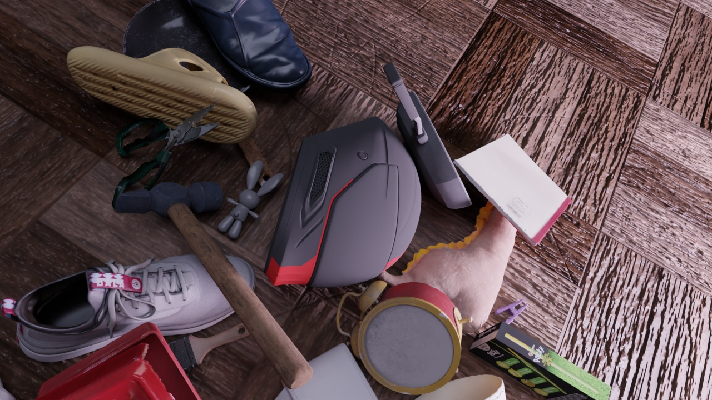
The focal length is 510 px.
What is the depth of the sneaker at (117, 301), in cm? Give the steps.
Opposite edges: (15, 331), (219, 288)
Physical size across the line of sight ≈ 23.2 cm
Size in the image = √((219 − 15)² + (331 − 288)²) = 208 px
Depth = focal length × physical size ÷ size in the image = 510 × 23.2 ÷ 208 = 56.9 cm
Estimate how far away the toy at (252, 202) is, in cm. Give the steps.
Opposite edges: (263, 163), (219, 232)
Physical size across the line of sight ≈ 11.0 cm
Size in the image = √((263 − 219)² + (232 − 163)²) = 82 px
Depth = focal length × physical size ÷ size in the image = 510 × 11.0 ÷ 82 = 68.4 cm
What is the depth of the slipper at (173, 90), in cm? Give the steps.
Opposite edges: (68, 51), (257, 121)
Physical size across the line of sight ≈ 26.8 cm
Size in the image = √((257 − 68)² + (121 − 51)²) = 202 px
Depth = focal length × physical size ÷ size in the image = 510 × 26.8 ÷ 202 = 67.7 cm
